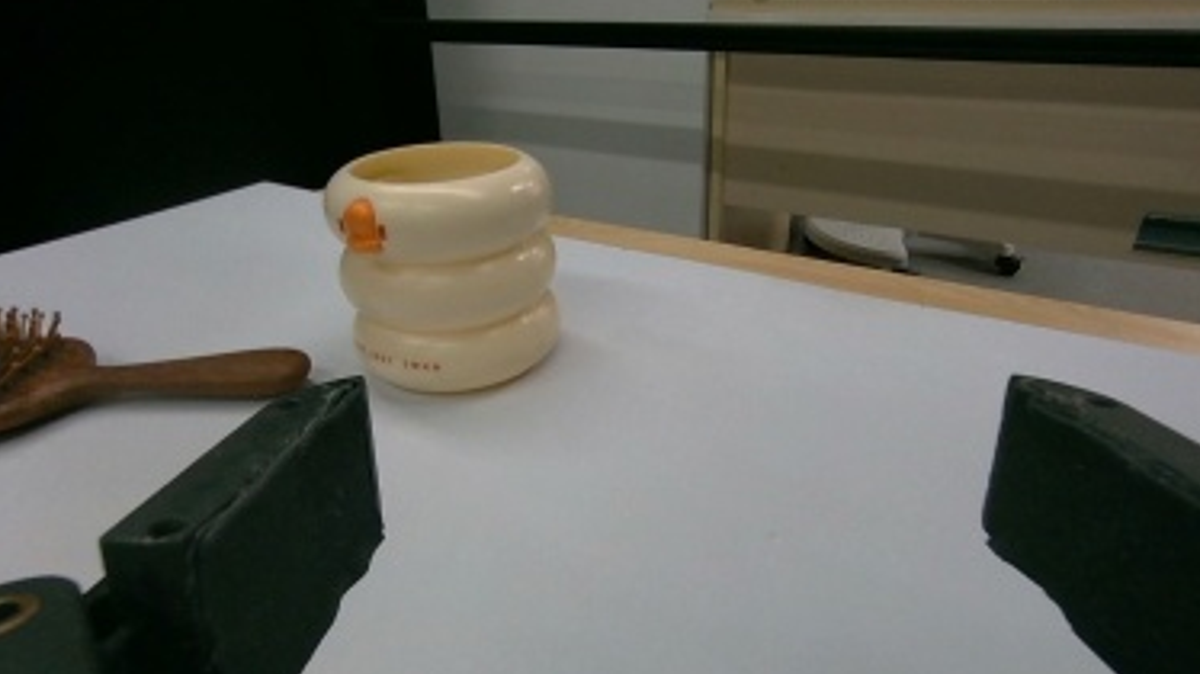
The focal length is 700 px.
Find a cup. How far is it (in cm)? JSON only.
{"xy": [441, 267], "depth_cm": 29.8}
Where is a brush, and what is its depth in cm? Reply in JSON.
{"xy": [88, 373], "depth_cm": 32.0}
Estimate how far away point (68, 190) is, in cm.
124.4
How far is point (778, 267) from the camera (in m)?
0.510
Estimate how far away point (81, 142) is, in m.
1.240
